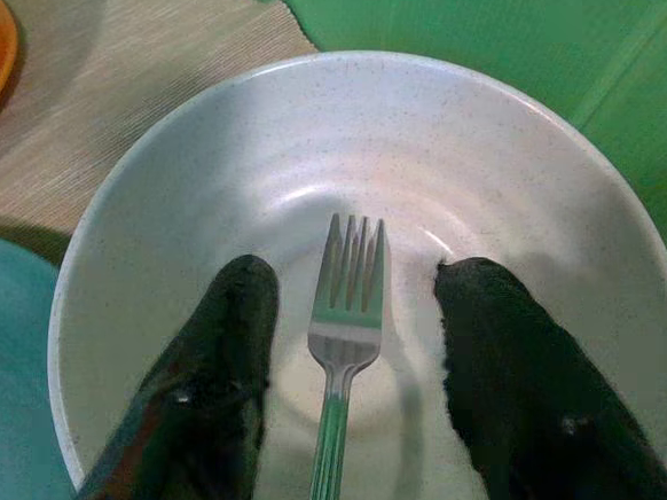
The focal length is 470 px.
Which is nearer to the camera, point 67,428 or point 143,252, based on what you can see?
point 67,428

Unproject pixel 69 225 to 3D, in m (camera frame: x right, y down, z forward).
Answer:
(-0.101, -0.009, 0.175)

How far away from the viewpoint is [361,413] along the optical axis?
0.461 feet

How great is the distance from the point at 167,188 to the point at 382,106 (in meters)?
0.070

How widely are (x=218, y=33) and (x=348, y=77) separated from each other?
10.7cm

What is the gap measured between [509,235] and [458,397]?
8.0 cm

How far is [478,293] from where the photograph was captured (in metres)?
0.084

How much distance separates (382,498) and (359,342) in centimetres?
4.1

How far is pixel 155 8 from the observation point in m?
0.222

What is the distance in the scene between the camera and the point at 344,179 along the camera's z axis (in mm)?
160

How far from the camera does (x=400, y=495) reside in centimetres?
12.6

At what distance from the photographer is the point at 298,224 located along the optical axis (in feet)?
0.529

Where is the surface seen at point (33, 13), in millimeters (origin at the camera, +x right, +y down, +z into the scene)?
(-148, -117, 224)

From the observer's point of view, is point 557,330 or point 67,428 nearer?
point 557,330

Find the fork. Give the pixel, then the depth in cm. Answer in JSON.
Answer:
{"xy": [344, 336], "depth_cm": 13.4}

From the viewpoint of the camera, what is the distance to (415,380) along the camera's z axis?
14.5 centimetres

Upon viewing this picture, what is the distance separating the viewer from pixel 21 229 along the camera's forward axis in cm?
17.5

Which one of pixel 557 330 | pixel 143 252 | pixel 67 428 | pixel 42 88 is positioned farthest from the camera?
pixel 42 88
